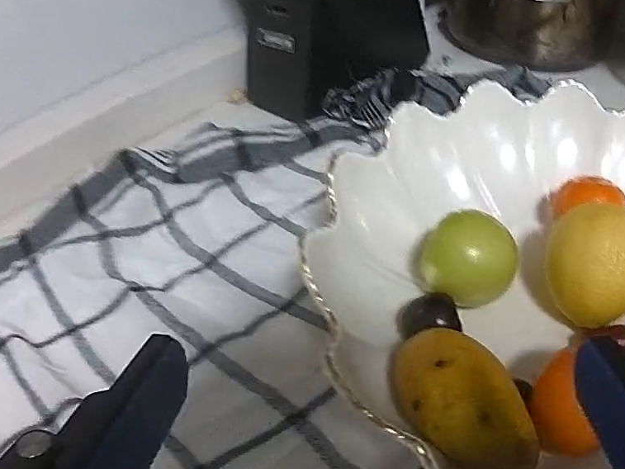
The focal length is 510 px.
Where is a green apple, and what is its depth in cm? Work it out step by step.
Pixel: (469, 257)
Edge pixels: (422, 237), (514, 279)
Size in pixels = √((514 − 422)² + (279 − 237)²) = 101 px
Physical size ≈ 5.0 cm
Depth = focal length × physical size / size in pixels = 510 × 5.0 / 101 = 25.2 cm
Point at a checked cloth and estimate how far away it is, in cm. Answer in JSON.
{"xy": [73, 265], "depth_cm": 27.7}
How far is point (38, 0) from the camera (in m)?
0.294
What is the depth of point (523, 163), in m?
0.316
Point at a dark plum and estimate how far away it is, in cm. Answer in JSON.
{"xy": [428, 315], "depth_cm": 22.5}
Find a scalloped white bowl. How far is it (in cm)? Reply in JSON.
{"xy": [552, 149], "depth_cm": 31.7}
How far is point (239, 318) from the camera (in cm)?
26.2
